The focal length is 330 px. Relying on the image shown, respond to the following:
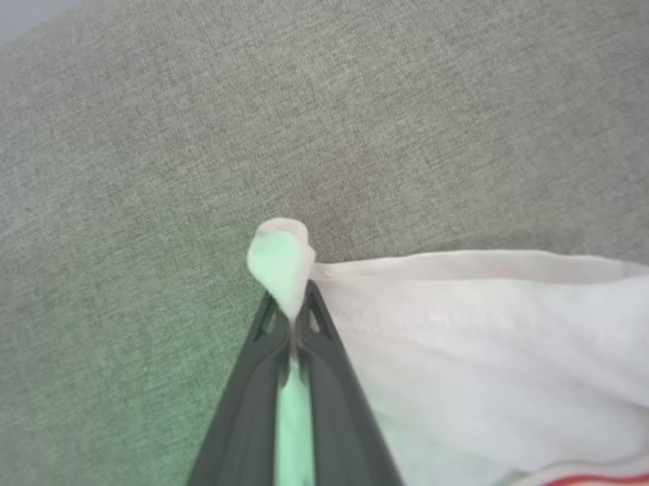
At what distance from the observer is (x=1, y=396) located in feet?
0.378

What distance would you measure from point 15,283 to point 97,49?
10.3cm

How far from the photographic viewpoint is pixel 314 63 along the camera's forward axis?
0.132 metres

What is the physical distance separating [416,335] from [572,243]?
2.68 inches

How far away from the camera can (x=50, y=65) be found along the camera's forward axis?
5.10 inches

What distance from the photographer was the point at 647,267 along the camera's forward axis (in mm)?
121

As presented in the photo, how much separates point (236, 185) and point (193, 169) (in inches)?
0.73

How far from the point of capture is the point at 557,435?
0.358 feet

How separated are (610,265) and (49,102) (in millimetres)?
228

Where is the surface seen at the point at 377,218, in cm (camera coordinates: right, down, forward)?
(1.9, -0.9, 12.3)

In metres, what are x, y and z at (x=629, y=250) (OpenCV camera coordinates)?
(0.108, 0.003, 0.123)

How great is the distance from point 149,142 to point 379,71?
96 millimetres

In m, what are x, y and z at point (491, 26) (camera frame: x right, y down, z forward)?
(0.068, -0.088, 0.135)

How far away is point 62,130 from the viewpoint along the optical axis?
127mm

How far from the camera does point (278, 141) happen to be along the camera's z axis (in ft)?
0.415

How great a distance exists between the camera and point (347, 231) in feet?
0.400

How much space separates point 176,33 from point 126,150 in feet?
0.182

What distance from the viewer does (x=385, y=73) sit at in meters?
0.131
